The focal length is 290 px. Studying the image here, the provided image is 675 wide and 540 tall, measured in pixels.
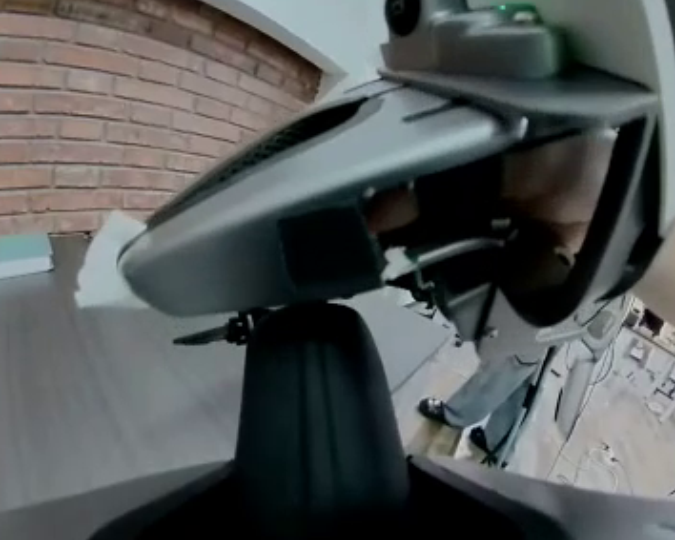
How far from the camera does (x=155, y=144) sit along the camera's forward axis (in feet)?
2.343

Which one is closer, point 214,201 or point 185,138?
point 214,201

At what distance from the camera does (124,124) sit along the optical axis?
0.629 meters

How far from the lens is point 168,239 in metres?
0.080

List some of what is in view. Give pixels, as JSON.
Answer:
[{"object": "black glasses case", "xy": [321, 413]}]

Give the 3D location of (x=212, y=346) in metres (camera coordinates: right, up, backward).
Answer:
(-0.163, -0.096, -0.344)

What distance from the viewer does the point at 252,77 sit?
0.873 meters

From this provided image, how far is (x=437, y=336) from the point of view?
58.7cm

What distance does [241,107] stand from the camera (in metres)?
0.887

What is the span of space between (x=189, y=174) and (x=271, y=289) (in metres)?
0.915

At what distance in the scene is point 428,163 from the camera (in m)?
0.070

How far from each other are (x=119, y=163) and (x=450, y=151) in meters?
0.879

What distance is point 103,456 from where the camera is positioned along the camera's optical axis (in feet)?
0.522

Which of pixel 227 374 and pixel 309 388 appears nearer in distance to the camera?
pixel 309 388

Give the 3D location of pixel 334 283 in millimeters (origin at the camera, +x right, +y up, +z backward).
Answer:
(-1, -4, -81)

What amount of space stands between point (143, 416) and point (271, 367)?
225 mm

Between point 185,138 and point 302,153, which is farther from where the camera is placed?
point 185,138

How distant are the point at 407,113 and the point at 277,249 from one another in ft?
0.188
